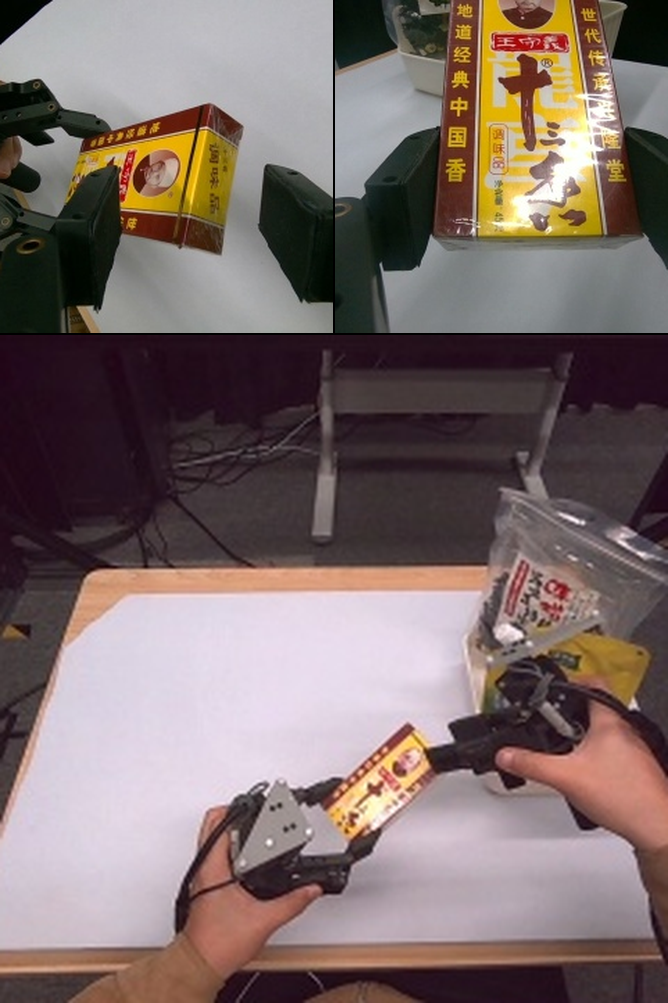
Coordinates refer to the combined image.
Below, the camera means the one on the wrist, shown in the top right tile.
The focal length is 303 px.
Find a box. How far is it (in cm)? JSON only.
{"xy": [535, 125], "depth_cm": 8.8}
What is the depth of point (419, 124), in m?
0.318
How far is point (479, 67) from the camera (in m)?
0.096
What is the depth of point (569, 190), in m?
0.081
